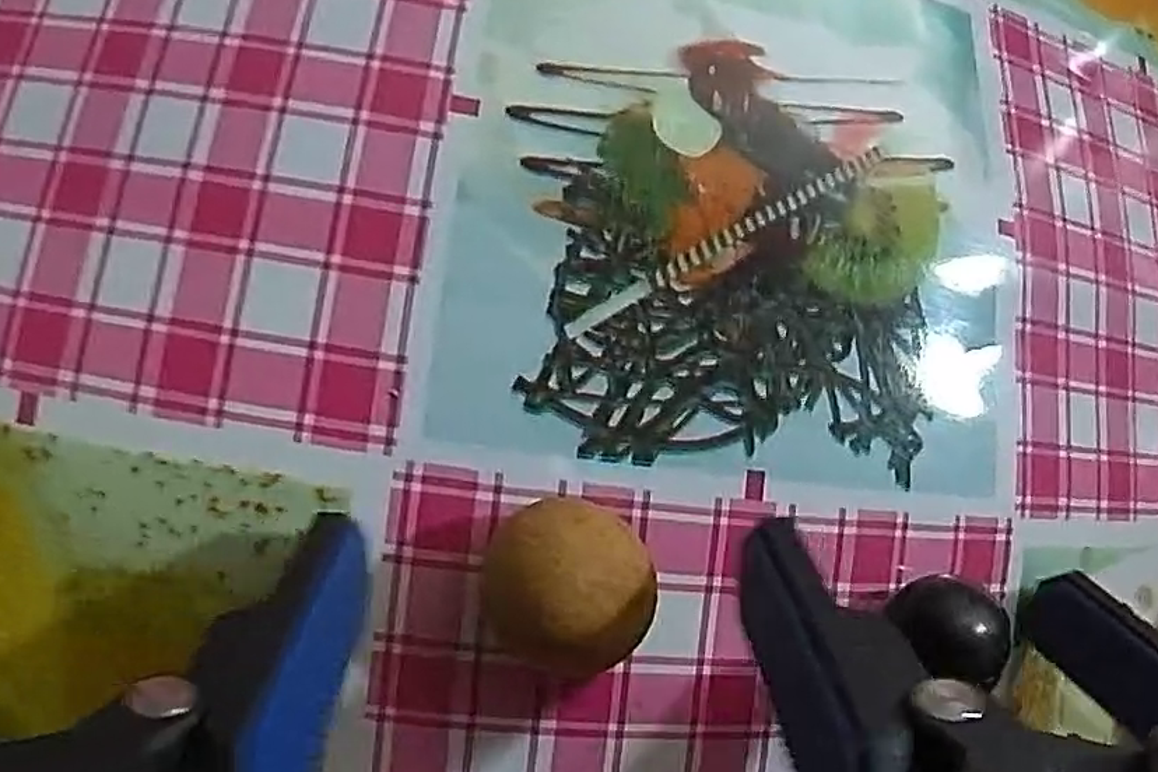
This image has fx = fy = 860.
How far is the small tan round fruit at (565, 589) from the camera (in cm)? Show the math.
Actual size ≈ 2.6 cm
Edges: (486, 556), (652, 625)
Apparent size = √((652 - 486)² + (625 - 556)²) = 180 px
Distance from the camera = focal length · actual size / apparent size = 860 · 2.6 / 180 = 12.4 cm
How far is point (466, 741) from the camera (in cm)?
12.6
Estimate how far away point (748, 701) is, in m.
0.137
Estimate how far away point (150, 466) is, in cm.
12.5
